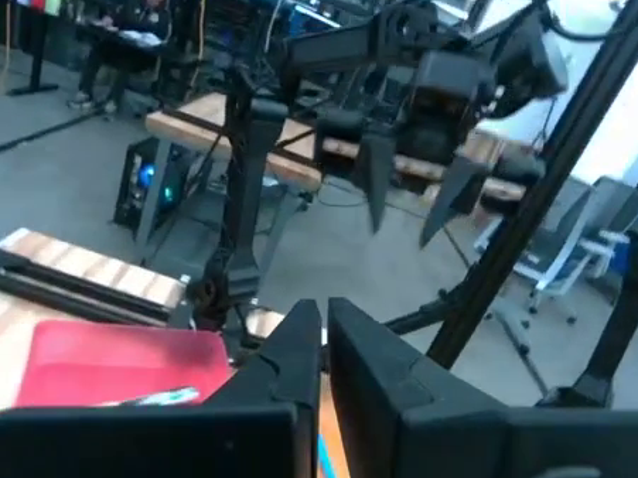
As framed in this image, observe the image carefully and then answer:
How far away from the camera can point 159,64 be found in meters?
3.967

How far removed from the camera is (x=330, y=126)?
0.394m

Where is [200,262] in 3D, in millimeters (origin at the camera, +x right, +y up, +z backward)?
(-608, -119, -2300)

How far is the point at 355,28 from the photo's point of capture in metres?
0.498

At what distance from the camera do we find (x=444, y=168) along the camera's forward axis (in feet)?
1.285

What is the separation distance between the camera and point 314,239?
11.172ft

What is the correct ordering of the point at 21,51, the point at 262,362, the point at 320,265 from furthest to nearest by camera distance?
the point at 21,51
the point at 320,265
the point at 262,362

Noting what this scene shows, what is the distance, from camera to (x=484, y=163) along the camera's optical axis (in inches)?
14.73

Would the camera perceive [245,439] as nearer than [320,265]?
Yes

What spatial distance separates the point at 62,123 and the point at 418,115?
4070 millimetres

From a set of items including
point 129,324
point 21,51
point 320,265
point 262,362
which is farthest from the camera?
point 21,51

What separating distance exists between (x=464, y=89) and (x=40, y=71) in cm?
483.5

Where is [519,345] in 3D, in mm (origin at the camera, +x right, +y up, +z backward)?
(1256, -672, -2961)

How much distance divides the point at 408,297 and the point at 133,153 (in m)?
1.949

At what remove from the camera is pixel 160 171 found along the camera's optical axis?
1969 mm

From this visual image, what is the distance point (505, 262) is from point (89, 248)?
2.202 metres

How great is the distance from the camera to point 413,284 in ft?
10.931

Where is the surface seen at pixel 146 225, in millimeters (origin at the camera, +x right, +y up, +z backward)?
(-806, 63, -2082)

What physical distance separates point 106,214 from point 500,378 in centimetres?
245.6

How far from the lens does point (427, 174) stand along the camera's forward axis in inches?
15.56

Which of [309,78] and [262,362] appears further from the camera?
[309,78]

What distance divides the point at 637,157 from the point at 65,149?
4485 mm

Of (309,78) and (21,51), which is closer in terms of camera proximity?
(309,78)
